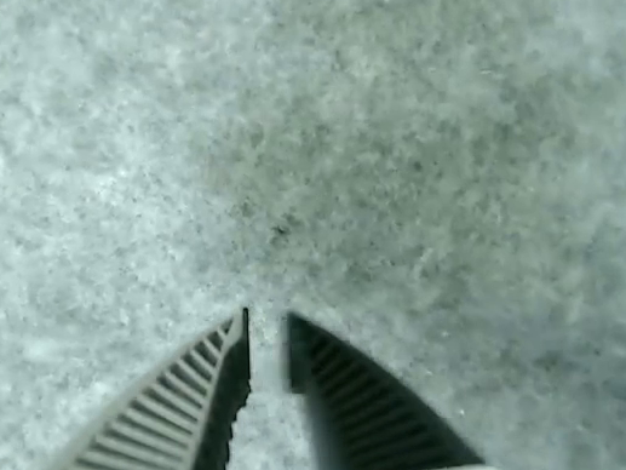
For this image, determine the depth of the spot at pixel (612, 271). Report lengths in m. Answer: About 0.123 metres
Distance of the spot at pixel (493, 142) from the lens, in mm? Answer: About 121 millimetres
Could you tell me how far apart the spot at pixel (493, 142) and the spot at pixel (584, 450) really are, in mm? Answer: About 73 millimetres
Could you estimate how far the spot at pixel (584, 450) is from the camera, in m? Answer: About 0.128 metres
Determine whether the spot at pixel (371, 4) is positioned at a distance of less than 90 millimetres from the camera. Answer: No
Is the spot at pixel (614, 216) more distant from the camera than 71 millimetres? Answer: Yes
